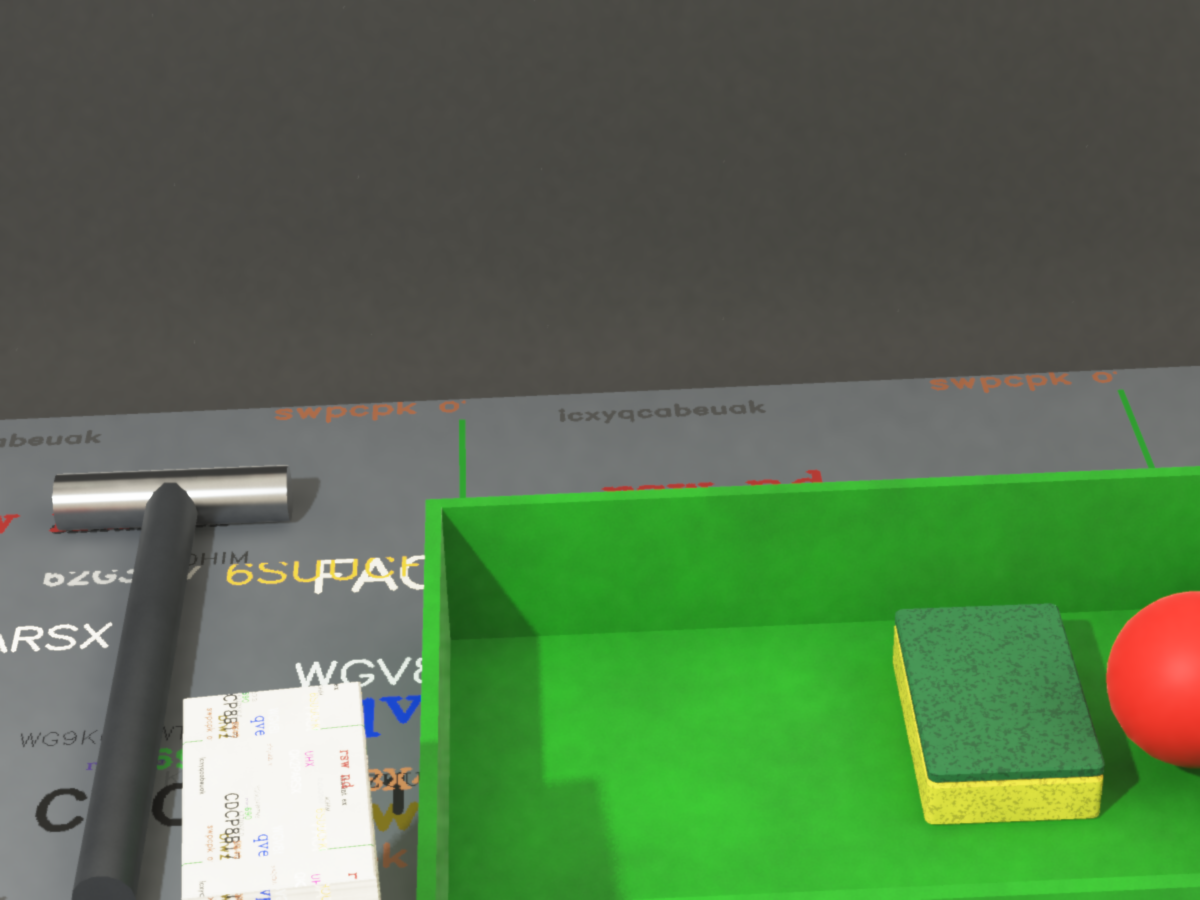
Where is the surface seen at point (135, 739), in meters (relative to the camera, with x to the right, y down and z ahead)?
(-0.192, 0.119, 1.069)

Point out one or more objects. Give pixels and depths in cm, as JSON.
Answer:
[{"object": "sponge", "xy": [996, 715], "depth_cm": 105.7}]

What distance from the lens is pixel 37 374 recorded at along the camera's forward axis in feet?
4.585

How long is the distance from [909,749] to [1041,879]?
0.091 m

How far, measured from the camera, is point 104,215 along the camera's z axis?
1346 millimetres

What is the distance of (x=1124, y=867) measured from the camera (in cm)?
102.3

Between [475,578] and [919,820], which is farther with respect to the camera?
[475,578]

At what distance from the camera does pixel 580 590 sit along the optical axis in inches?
44.98

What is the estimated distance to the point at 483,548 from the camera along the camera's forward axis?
1128 mm

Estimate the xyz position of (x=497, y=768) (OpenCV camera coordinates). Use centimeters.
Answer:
(-4.3, 13.3, 108.1)

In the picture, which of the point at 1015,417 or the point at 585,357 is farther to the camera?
the point at 585,357

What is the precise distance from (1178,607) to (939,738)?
0.109 m

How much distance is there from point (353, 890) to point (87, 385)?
2.116ft

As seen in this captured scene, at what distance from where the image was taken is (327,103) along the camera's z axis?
1.317 m

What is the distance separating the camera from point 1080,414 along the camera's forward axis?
4.270 feet

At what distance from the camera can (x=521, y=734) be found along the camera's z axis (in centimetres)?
109.9

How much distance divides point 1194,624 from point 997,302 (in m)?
0.413

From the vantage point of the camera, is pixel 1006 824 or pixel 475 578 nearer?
pixel 1006 824
